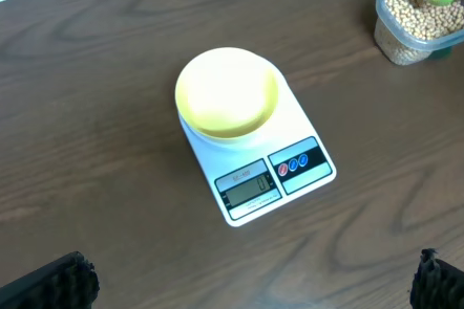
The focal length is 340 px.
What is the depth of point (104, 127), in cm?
45.5
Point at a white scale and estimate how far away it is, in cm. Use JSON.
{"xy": [268, 169], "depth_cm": 42.4}
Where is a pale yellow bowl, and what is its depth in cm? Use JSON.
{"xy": [228, 83], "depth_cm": 43.5}
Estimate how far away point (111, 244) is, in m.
0.401
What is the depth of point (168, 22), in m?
0.523
